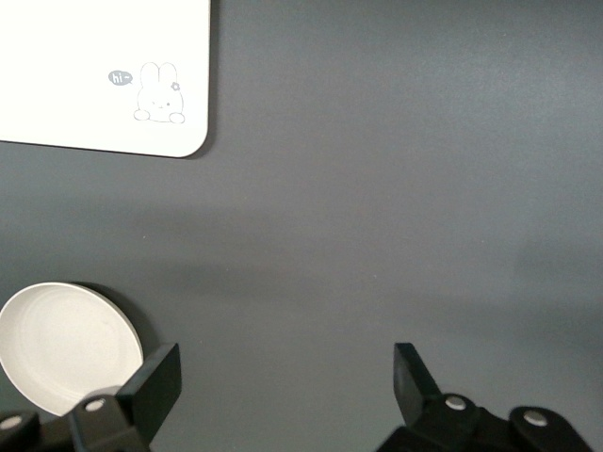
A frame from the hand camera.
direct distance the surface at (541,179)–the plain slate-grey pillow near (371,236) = Not visible.
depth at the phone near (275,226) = Not visible.
